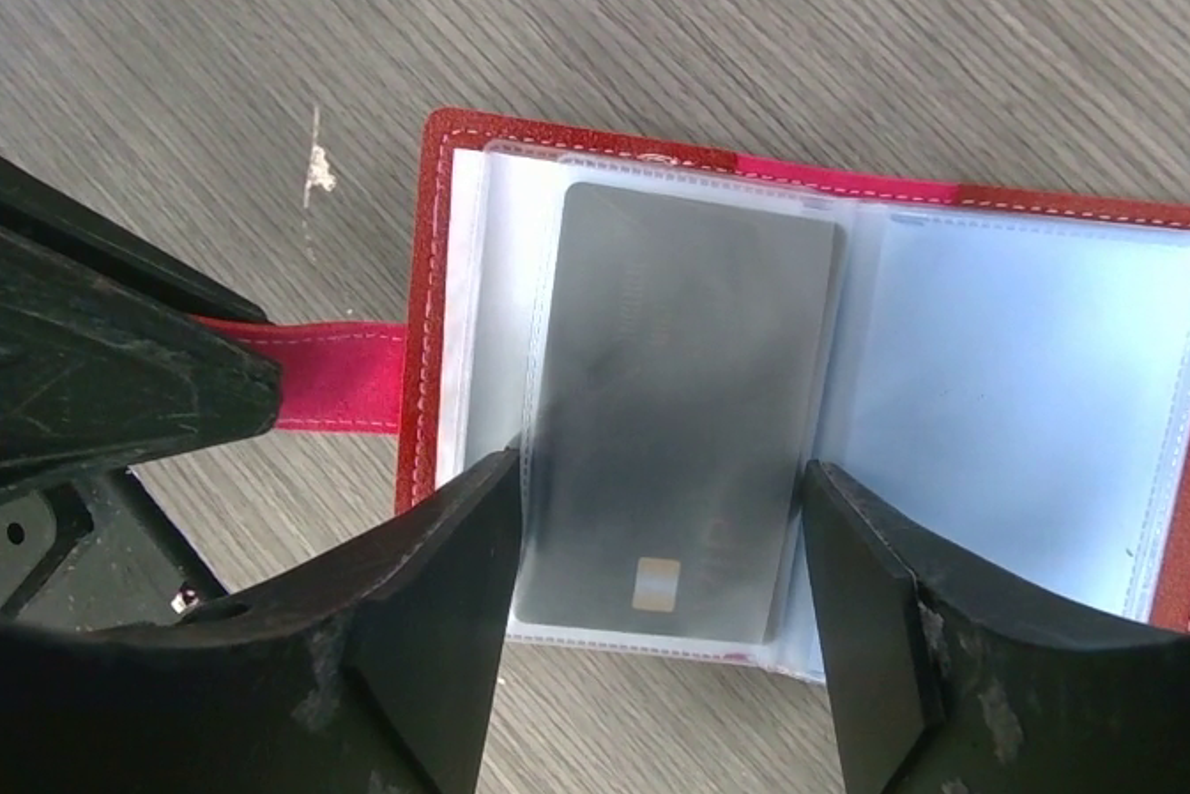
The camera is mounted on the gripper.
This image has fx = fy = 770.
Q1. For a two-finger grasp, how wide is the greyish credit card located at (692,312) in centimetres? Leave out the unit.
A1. 5.1

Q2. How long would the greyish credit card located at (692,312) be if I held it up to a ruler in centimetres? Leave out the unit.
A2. 8.4

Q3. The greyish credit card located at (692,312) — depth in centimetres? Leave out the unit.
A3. 14.1

